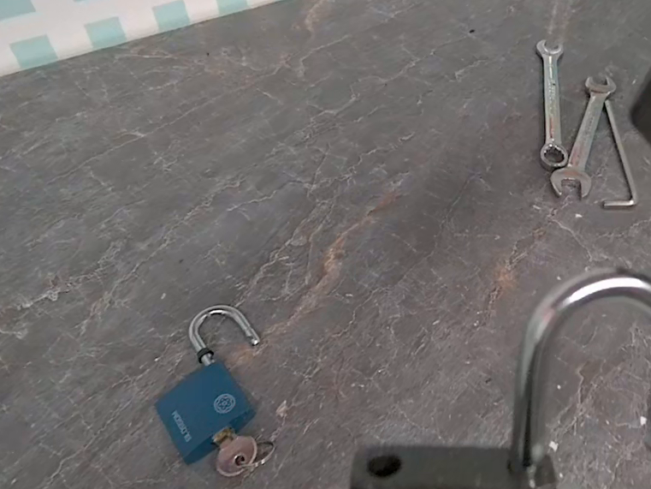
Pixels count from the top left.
<question>distance from the point at x=393, y=259 to the counter located at x=58, y=217? Tell me briefly.</question>
<answer>Just about 22.5 cm.</answer>
<question>How far is the point at x=190, y=43 located from the point at x=66, y=29? Tell me briefly.</question>
<answer>Best guess: 11.4 cm.</answer>
<question>How far is the point at x=190, y=43 beyond the point at x=393, y=259 as seen from the camera? Answer in a sentence.</question>
<answer>The gap is 16.9 cm.</answer>
<question>How far off is the counter located at x=58, y=217 from whoever took this picture? Tell me briefly.</question>
<answer>42.6 cm, roughly.</answer>
<question>How far is the point at x=252, y=36 from where the picture was taken? Answer in a sentence.</question>
<answer>I'd say 54.6 cm.</answer>
<question>From this vantage point, how far off is the point at x=71, y=179? Tell me briefly.</question>
<answer>Approximately 44.7 cm.</answer>
<question>the point at x=66, y=29 further than 80 cm from cam</question>
<answer>No</answer>
<question>What's the distance to the point at x=221, y=229 from the camera position? Answer in a sentence.</question>
<answer>The camera is 40.5 cm from the point at x=221, y=229.</answer>
